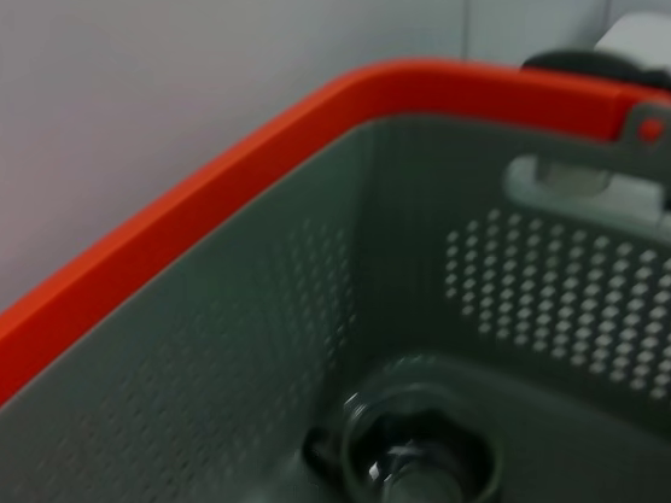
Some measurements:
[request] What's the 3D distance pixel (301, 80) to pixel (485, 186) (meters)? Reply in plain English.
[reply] Just about 0.102 m.
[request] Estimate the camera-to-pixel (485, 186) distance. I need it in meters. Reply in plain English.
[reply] Roughly 0.356 m from the viewpoint.
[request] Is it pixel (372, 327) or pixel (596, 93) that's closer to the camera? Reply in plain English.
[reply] I'd say pixel (596, 93).
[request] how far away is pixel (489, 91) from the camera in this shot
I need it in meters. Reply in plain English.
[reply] The camera is 0.329 m from pixel (489, 91).
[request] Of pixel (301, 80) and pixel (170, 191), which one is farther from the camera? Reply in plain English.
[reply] Pixel (301, 80) is the farther one.
